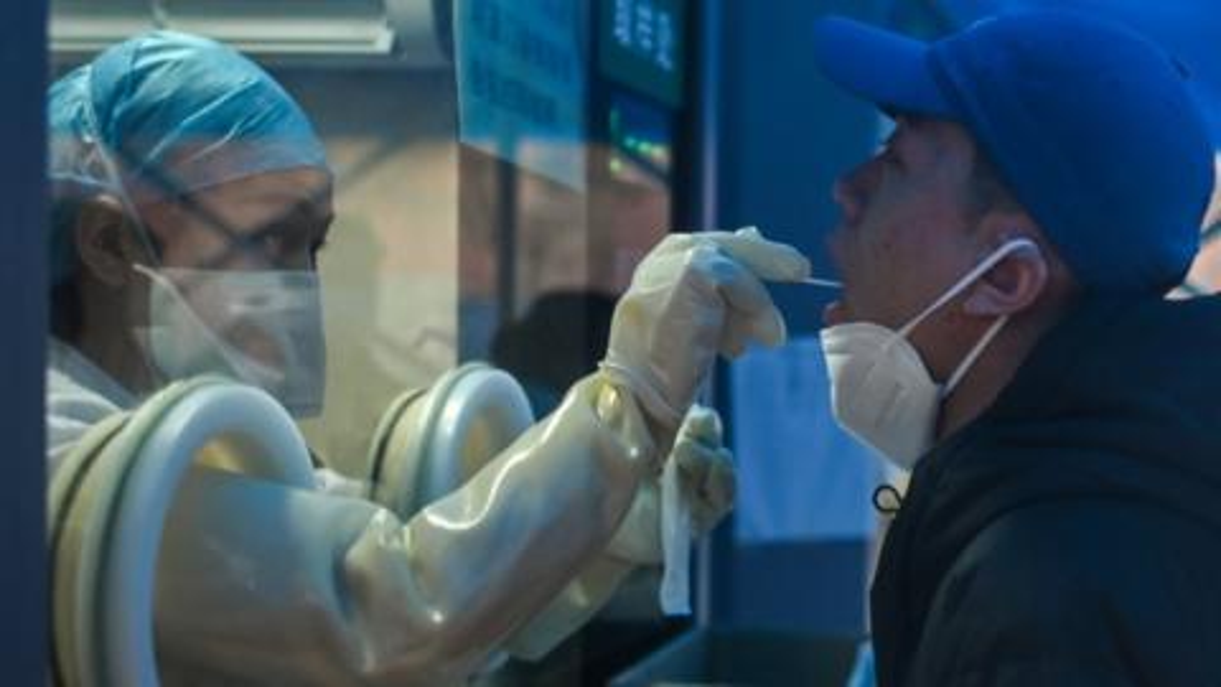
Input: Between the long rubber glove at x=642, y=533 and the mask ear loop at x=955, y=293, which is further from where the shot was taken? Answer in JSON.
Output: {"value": "long rubber glove"}
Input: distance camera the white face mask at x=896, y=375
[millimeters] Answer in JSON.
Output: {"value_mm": 1592}
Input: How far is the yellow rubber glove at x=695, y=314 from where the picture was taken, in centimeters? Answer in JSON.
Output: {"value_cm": 172.8}
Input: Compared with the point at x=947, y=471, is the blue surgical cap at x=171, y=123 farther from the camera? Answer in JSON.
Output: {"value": true}
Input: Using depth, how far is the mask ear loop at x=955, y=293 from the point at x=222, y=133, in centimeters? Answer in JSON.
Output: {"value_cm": 55.4}
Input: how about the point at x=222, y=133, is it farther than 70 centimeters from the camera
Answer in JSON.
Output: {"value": true}
